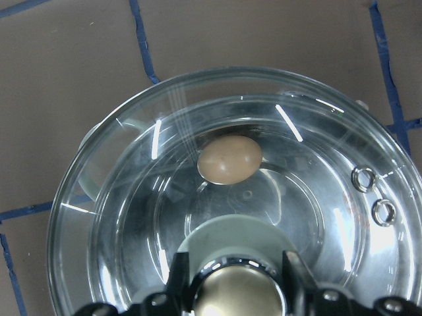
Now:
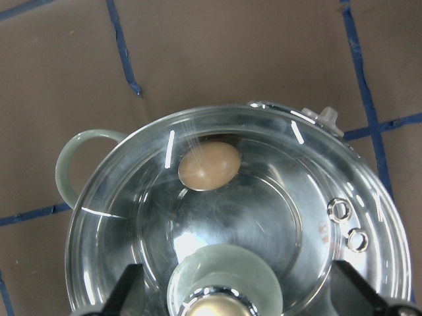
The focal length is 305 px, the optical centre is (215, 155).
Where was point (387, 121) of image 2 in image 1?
[413, 119]
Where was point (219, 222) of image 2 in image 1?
hidden
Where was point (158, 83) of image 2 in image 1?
[178, 75]
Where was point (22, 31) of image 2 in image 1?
[42, 20]
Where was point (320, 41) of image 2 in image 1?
[346, 35]
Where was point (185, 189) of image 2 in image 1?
[205, 183]
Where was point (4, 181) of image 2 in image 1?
[19, 172]
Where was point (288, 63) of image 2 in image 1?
[312, 58]
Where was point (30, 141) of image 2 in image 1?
[47, 132]
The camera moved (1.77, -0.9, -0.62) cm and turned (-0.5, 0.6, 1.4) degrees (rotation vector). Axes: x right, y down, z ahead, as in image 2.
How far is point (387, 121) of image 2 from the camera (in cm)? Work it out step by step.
In image 1: (413, 119)
Lens distortion: small
With the camera's turn undone = (413, 119) rotated by (0.5, -0.6, -1.4) degrees = (408, 112)
Parallax in x = 408 - 387 = 21 px
Pixels from centre = 408 - 215 = 193 px
Depth = (focal length * move right - pixels from centre * move ahead) / parallax = (305 * 1.77 - 193 * (-0.62)) / 21 = (539.85 - (-119.66)) / 21 = 659.51 / 21 = 31.4 cm
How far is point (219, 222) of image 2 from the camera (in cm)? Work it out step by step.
In image 1: hidden, so can't triangulate
Estimated depth: about 31.6 cm
